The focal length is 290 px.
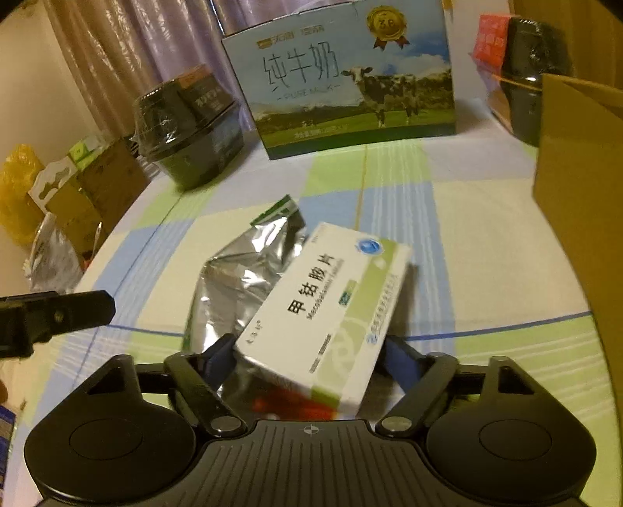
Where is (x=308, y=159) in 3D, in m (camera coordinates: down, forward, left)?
(-0.152, 0.386, 0.002)

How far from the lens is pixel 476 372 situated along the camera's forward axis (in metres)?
0.080

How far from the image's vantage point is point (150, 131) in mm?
335

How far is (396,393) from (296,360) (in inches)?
2.82

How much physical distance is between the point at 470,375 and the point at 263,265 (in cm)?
16.4

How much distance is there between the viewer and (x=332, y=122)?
1.170 ft

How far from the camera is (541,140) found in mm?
180

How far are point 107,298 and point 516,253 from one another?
0.946 ft

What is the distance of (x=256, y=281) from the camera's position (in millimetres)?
204

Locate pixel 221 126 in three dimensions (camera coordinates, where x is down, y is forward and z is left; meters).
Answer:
(-0.222, 0.403, 0.138)

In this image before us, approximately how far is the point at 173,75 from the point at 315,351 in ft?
5.013

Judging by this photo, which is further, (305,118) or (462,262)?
(305,118)

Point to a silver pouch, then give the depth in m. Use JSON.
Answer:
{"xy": [241, 281], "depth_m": 0.201}

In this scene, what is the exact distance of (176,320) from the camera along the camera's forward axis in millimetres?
254

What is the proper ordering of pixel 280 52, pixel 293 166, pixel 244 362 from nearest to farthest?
1. pixel 244 362
2. pixel 280 52
3. pixel 293 166

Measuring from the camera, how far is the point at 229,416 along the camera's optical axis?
0.200 ft

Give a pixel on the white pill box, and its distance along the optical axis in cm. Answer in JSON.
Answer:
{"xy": [331, 312], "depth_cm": 16.1}

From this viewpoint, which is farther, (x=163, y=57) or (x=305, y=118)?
(x=163, y=57)

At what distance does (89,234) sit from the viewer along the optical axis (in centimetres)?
90.6

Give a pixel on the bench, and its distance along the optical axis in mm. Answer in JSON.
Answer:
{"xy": [486, 250], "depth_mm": 208}
